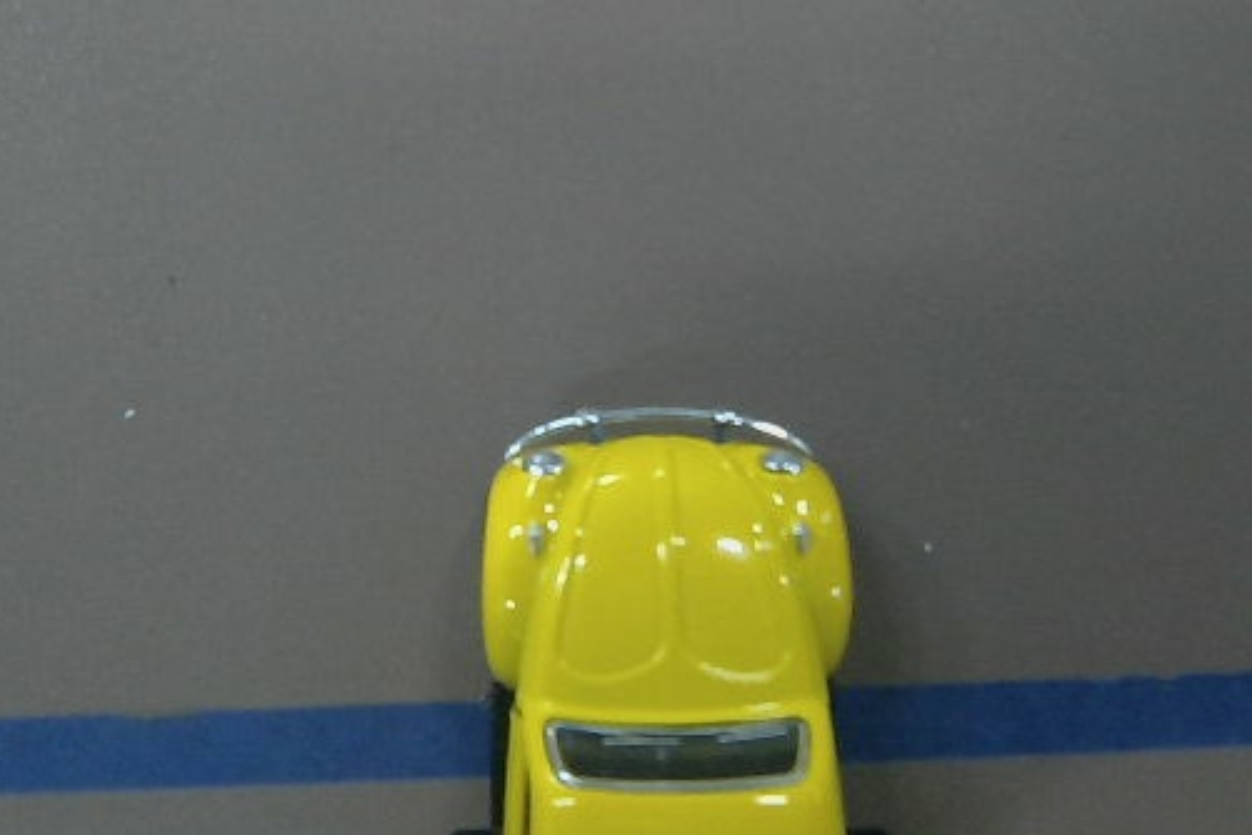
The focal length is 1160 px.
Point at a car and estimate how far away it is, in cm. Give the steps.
Position in the image: (665, 598)
Edges: (483, 633), (848, 633)
Size in the image = 848 − 483 = 365 px
Actual size ≈ 4.4 cm
Distance = focal length × actual size / size in the image = 1160 × 4.4 / 365 = 14.0 cm
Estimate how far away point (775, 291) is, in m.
0.183
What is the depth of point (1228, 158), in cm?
19.0
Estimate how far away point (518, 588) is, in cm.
14.1
